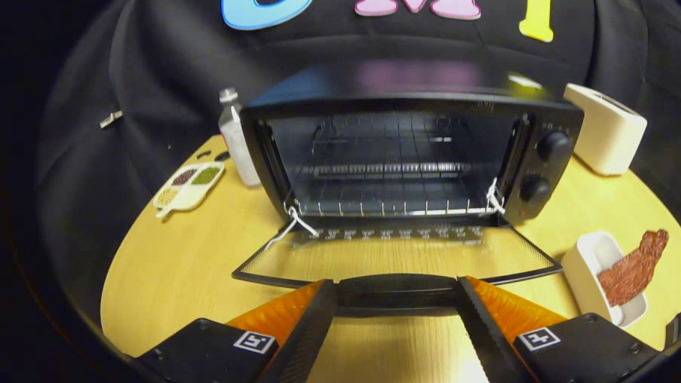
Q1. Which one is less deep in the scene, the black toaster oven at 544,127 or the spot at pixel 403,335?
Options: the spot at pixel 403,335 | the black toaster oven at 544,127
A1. the black toaster oven at 544,127

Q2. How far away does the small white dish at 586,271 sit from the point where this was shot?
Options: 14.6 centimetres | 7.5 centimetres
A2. 14.6 centimetres

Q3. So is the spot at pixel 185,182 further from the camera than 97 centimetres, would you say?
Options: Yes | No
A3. No

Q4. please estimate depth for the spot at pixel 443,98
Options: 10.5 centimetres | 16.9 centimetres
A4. 16.9 centimetres

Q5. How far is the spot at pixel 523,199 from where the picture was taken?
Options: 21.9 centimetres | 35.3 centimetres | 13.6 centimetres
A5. 21.9 centimetres

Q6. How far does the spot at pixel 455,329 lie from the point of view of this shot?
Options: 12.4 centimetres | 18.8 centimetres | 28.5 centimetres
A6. 18.8 centimetres

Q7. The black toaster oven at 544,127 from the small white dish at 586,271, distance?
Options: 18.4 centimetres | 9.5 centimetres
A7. 18.4 centimetres

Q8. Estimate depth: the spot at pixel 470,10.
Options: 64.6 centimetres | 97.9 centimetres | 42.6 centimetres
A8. 42.6 centimetres

